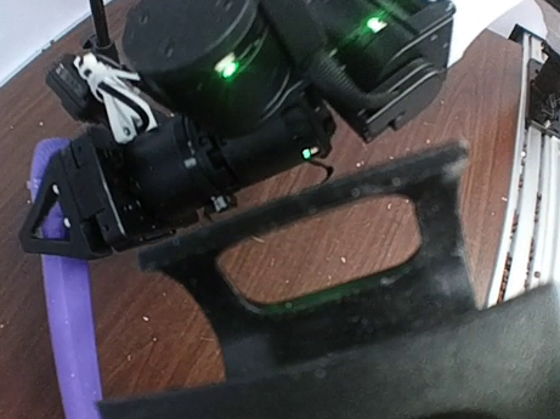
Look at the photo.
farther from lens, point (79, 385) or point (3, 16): point (3, 16)
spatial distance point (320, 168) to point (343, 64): 10.0 inches
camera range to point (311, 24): 6.3 inches
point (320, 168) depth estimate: 17.6 inches
